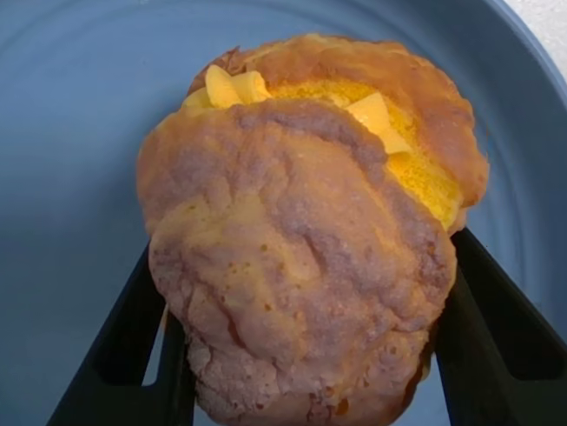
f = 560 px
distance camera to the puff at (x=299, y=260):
8.9 cm
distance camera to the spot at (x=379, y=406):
10.0 cm
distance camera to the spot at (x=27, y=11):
13.6 cm
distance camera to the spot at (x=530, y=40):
12.9 cm
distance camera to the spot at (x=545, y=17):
15.0 cm
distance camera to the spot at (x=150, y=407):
8.3 cm
